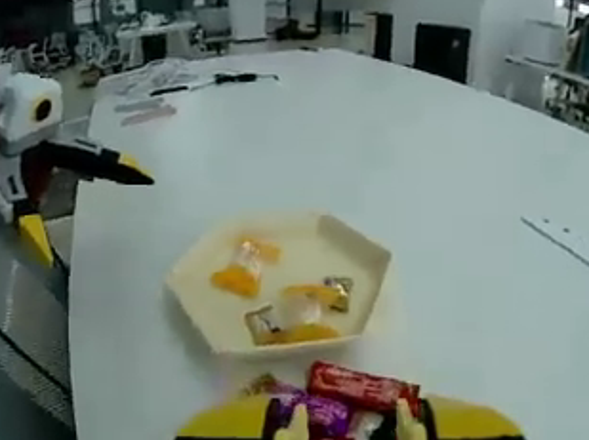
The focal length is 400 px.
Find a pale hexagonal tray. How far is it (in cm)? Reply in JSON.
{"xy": [319, 248], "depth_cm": 44.4}
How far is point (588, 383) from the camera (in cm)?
29.6
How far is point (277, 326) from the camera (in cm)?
32.9
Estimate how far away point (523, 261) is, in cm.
45.3
